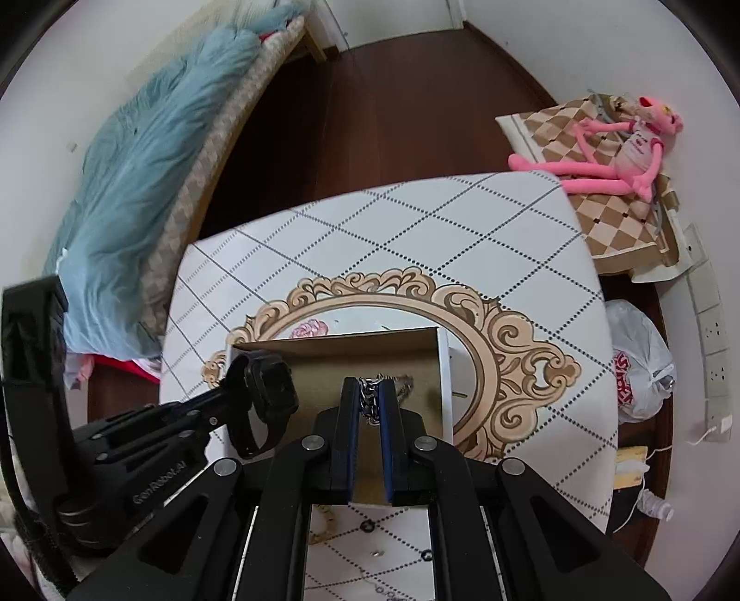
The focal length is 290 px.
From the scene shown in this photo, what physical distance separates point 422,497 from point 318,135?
52.85 inches

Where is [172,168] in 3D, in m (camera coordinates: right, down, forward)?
(-0.432, -0.322, 0.460)

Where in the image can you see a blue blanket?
(139, 162)

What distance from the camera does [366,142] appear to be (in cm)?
97.2

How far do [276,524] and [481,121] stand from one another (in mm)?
1210

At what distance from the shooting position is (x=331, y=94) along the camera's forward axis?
1.19 meters

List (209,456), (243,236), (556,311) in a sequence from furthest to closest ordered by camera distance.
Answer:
(243,236) > (209,456) > (556,311)

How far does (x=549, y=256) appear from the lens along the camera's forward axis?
0.23 meters

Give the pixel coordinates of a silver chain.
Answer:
(370,405)

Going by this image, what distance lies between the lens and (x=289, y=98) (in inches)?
51.79

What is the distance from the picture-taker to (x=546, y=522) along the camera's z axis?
4.4cm

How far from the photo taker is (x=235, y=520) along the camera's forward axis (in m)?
0.05

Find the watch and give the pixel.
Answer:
[273,393]

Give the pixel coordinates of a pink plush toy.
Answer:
[625, 153]

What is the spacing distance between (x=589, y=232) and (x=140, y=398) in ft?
5.50

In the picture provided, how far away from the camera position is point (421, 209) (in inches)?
11.31

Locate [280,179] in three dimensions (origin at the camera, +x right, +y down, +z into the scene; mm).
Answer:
(-363, -562, 1052)

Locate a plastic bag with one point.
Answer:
(643, 375)

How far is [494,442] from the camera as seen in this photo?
0.20m

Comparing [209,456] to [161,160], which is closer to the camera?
[209,456]

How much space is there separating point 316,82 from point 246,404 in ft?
6.19

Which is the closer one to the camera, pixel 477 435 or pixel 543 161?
pixel 477 435
